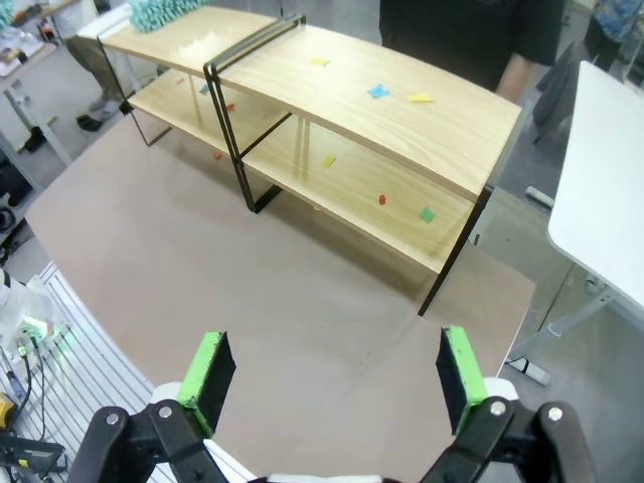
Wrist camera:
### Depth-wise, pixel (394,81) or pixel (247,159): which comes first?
Pixel (394,81).

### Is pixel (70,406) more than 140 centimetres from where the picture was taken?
No.

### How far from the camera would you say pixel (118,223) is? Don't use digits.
Seventy-six centimetres.

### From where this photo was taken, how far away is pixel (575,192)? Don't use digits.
Seventy-six centimetres.

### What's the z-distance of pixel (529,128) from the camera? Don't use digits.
Two hundred fourteen centimetres.

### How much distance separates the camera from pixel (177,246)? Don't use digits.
Seventy-three centimetres.

